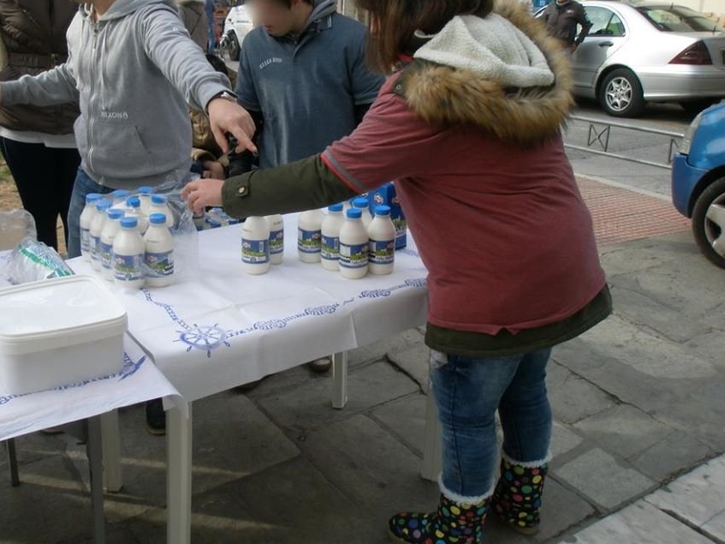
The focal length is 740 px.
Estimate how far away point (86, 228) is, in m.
2.365
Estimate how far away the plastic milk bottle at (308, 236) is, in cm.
244.1
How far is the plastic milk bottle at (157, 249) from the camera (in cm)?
215.6
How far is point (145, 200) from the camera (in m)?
2.309
